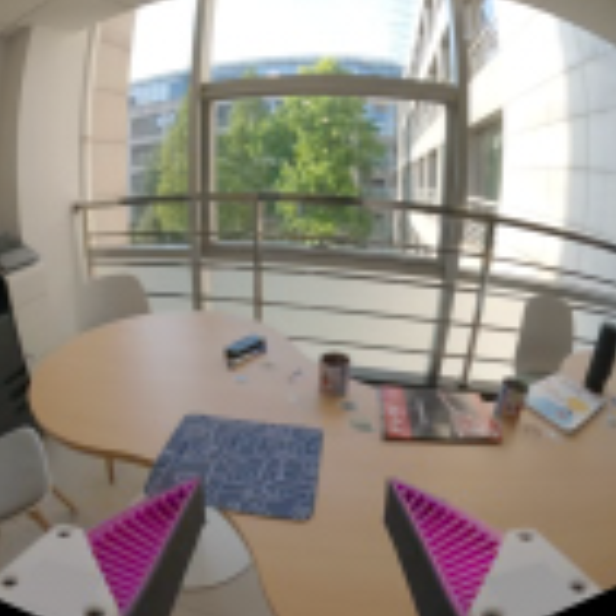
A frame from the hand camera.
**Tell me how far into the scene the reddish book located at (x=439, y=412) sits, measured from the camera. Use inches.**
I'd say 32.2 inches.

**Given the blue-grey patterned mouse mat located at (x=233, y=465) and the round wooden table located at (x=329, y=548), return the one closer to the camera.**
The round wooden table is the nearer one.

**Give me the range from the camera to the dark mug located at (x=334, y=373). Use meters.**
0.874 meters or so.

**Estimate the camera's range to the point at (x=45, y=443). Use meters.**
1.626 meters from the camera.

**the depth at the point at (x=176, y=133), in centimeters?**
Close to 226.5 centimeters.

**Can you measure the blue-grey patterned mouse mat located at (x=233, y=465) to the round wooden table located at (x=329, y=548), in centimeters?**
I get 24.5 centimeters.

